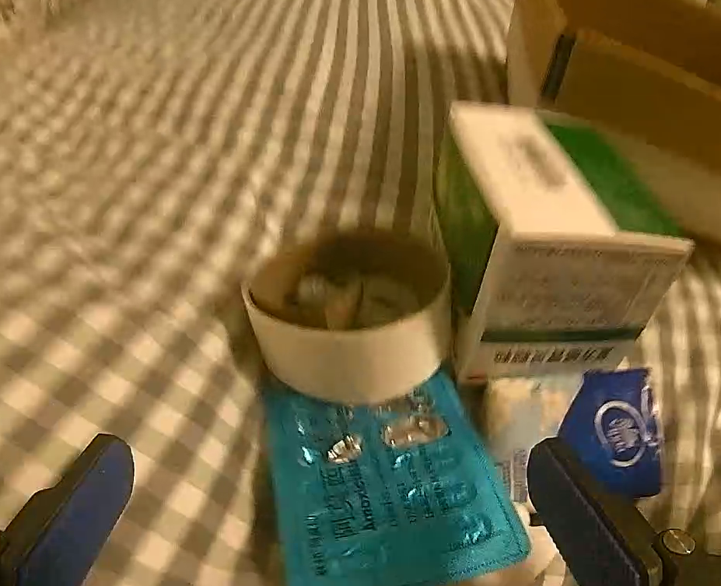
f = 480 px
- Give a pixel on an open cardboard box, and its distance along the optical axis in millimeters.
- (683, 122), 184 millimetres
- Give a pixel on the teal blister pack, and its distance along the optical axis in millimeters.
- (395, 503), 136 millimetres
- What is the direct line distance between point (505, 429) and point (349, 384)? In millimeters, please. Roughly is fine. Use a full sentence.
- The estimated distance from point (349, 384) to point (505, 429) is 61 millimetres.
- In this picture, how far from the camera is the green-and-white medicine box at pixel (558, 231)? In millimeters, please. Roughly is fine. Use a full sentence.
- The camera is separated from the green-and-white medicine box at pixel (558, 231) by 139 millimetres.
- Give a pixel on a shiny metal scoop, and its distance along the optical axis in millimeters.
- I can't spot any shiny metal scoop.
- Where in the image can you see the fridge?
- There isn't a fridge in this view.
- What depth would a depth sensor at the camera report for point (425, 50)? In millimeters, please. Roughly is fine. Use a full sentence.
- The distance from the camera to point (425, 50) comes out to 351 millimetres.
